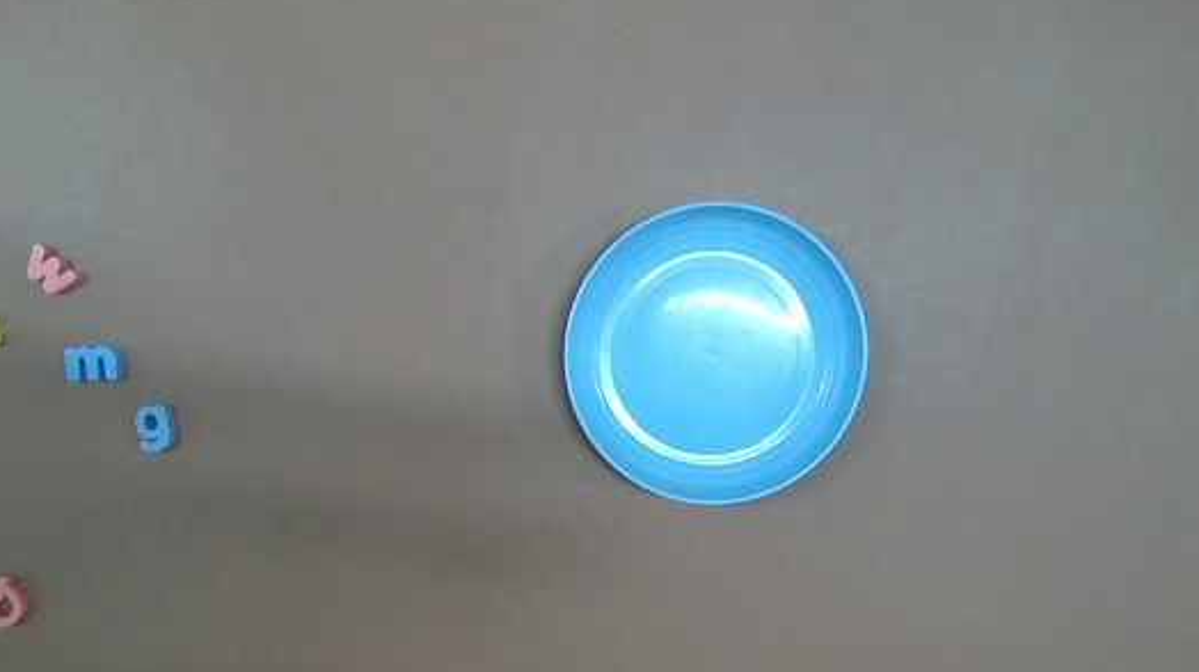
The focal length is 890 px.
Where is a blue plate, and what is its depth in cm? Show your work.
Location: (717, 328)
Opposite edges: (566, 354), (866, 354)
Size in the image = 866 - 566 = 300 px
Physical size ≈ 19.6 cm
Depth = focal length × physical size / size in the image = 890 × 19.6 / 300 = 58.1 cm
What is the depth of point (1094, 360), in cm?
59.1
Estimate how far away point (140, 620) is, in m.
0.644
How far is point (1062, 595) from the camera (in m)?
0.612
